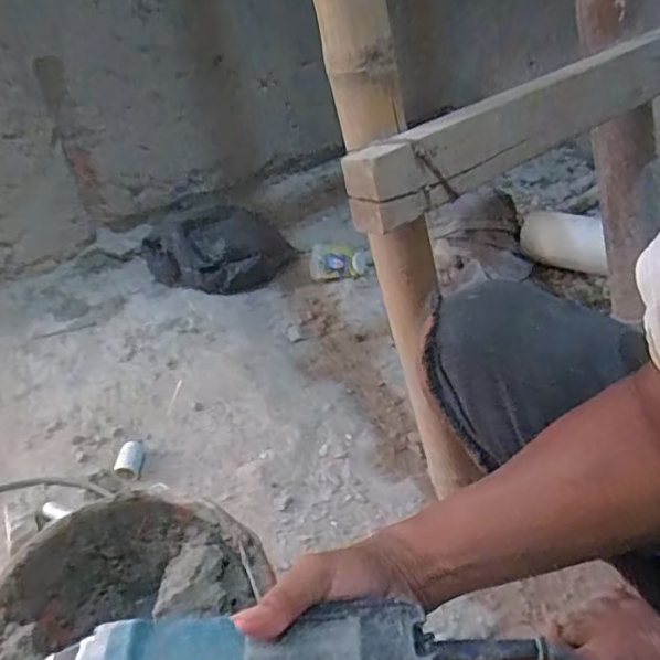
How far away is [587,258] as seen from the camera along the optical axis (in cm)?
104.1

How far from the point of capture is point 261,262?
1096 mm

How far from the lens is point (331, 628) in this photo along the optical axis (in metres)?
0.364

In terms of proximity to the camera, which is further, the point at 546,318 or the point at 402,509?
the point at 402,509

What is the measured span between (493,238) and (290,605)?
75.9 cm

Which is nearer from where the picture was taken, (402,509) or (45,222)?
(402,509)

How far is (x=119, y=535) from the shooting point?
59.3 cm

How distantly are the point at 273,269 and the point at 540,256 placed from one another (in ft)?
1.478

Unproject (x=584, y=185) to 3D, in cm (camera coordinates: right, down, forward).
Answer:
(49.1, -27.8, 123.3)

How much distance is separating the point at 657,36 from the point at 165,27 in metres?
0.782

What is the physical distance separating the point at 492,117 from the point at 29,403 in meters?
0.754

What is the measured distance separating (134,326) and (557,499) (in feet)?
2.581

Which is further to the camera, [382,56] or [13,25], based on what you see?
[13,25]

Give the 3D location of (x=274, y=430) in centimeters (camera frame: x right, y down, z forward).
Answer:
(-7.2, 13.0, 82.1)

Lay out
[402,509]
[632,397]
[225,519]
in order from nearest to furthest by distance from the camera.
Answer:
[632,397], [225,519], [402,509]

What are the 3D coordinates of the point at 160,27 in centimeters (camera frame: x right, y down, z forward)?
(-28.4, -50.7, 107.0)

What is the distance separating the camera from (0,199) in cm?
106.9

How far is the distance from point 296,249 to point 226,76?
332mm

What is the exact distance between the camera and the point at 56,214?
113.7 cm

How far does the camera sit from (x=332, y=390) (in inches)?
35.26

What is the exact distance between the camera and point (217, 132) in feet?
3.981

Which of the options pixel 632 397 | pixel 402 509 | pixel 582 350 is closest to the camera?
pixel 632 397

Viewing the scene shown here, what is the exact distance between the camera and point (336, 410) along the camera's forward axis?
86.1 centimetres
